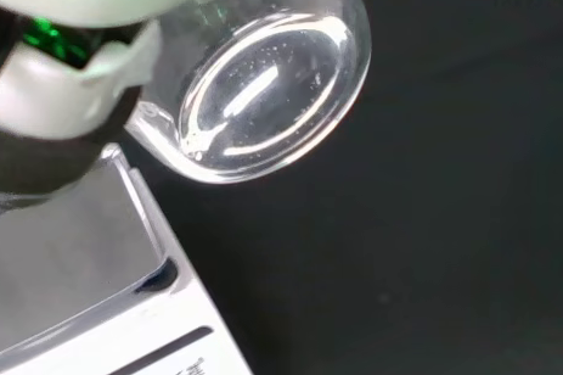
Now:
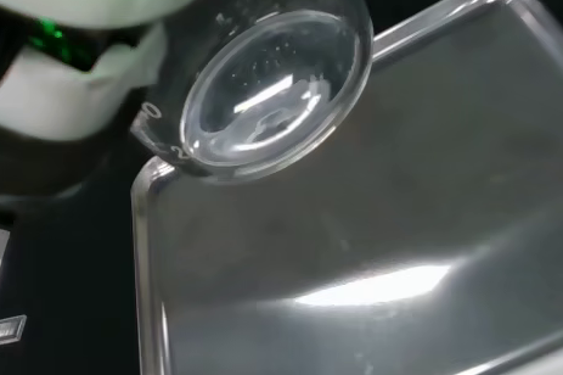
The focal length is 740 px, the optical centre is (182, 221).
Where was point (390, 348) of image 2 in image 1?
[24, 324]
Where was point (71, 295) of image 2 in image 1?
out of view
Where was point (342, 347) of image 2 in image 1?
out of view
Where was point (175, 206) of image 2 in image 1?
out of view
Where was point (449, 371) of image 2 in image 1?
[51, 330]
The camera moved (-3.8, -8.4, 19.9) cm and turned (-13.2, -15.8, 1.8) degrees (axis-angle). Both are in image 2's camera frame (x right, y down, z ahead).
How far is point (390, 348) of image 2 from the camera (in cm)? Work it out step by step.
In image 1: (24, 324)
Lens distortion: small
With the camera's turn undone = (24, 324) rotated by (13.2, 15.8, -1.8) degrees = (232, 153)
Parallax in y = 153 − 348 = -195 px
Pixels from centre = 153 − 221 = -68 px
Depth = (focal length × move down − pixels from centre × move ahead) / parallax = (740 × (-8.4) − (-68) × 19.9) / (-195) = (-6216 − (-1353.2)) / (-195) = -4862.8 / (-195) = 24.9 cm
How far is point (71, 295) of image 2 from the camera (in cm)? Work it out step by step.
In image 1: out of view, so can't triangulate
Depth ≈ 46.8 cm
